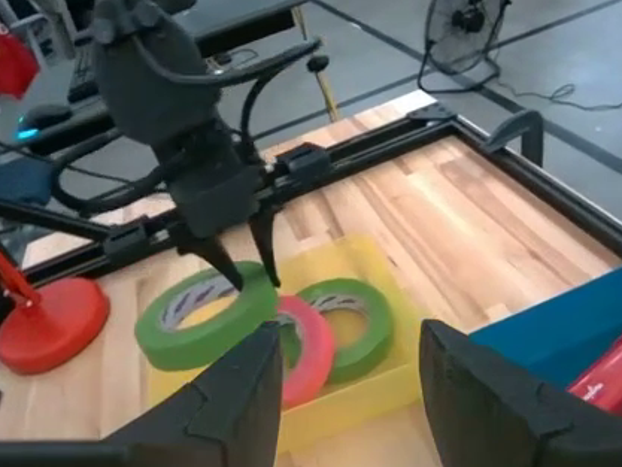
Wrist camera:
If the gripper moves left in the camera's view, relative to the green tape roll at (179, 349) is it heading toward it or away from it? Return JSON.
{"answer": "toward it"}
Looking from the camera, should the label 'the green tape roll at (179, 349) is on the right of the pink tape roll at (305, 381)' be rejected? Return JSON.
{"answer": "yes"}
